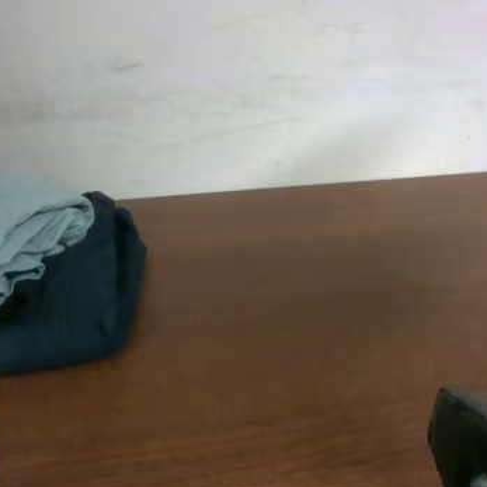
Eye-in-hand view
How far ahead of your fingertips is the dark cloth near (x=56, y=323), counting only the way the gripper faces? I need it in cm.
20.6 cm
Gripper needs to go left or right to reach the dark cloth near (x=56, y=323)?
left
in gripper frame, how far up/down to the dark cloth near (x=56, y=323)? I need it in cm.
12.0 cm down
